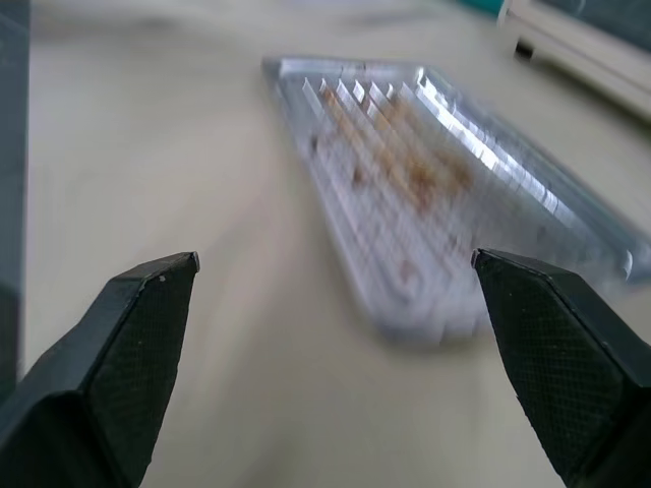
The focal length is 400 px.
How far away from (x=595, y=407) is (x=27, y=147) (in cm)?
23.7

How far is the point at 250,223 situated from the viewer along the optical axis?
0.571 ft

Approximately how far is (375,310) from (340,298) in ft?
0.046

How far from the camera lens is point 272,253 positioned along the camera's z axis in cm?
16.2

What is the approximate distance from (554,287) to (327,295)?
0.290 feet

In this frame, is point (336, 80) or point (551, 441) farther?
point (336, 80)

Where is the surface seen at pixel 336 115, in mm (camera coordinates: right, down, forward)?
(10, -78, 247)

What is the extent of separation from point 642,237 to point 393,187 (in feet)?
0.393

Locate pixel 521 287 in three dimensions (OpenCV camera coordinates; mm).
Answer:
(41, 9, 81)

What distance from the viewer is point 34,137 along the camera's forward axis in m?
0.198

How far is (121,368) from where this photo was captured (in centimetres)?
6.2

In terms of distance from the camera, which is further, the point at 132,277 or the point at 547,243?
the point at 547,243

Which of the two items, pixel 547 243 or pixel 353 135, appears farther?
pixel 353 135

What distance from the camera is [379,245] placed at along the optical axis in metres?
0.169

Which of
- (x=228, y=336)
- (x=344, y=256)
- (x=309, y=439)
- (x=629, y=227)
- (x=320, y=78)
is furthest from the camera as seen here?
(x=320, y=78)

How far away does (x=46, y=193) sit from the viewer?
0.172 m

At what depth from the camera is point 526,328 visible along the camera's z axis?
7.9 centimetres

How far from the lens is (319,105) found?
254mm

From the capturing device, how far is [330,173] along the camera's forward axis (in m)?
0.202

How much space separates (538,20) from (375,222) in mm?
313

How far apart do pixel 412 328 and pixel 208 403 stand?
7.2 centimetres

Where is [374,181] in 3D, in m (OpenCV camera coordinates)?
(0.028, -0.030, 0.204)

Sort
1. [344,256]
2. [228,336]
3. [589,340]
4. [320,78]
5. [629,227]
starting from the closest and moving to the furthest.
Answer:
[589,340], [228,336], [344,256], [629,227], [320,78]
